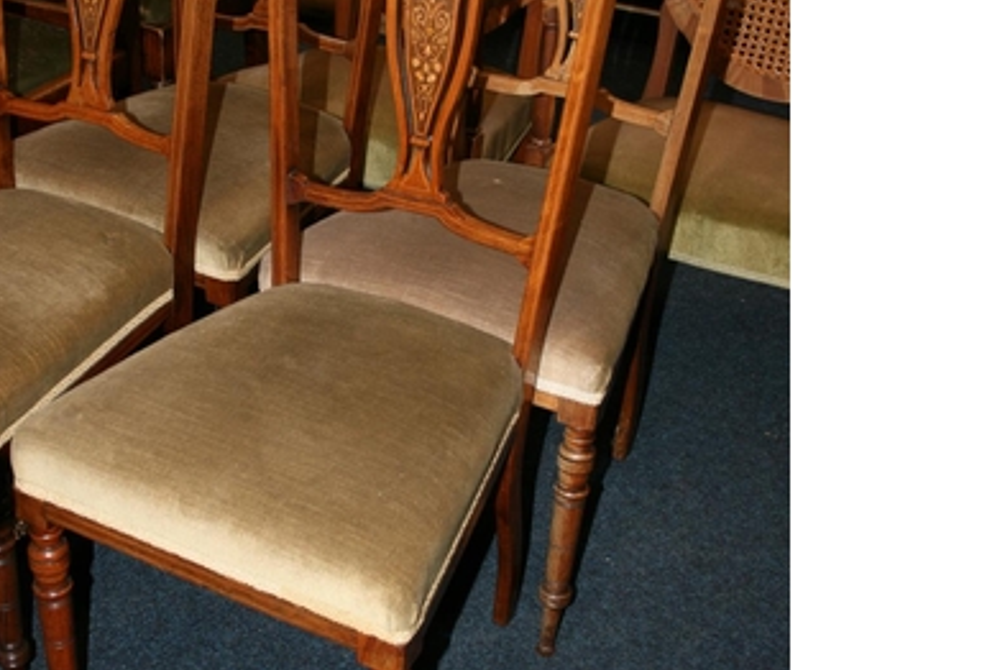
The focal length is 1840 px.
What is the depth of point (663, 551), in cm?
255.6
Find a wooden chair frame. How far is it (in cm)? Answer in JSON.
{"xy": [430, 95], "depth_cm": 202.1}
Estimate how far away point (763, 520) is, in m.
2.635
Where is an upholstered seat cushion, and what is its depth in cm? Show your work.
Location: (292, 448)
Edge pixels: (11, 448), (502, 448)
Size in the image = 502 − 11 = 491 px
Physical size ≈ 50.7 cm
Depth = focal length × physical size / size in the image = 1840 × 50.7 / 491 = 190.0 cm
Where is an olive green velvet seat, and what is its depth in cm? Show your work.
Location: (147, 172)
Edge pixels: (16, 164), (341, 177)
Size in the image = √((341 − 16)² + (177 − 164)²) = 325 px
Physical size ≈ 43.1 cm
Depth = focal length × physical size / size in the image = 1840 × 43.1 / 325 = 244.0 cm
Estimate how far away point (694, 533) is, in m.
2.597
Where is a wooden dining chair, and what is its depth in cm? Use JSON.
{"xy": [328, 379], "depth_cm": 196.7}
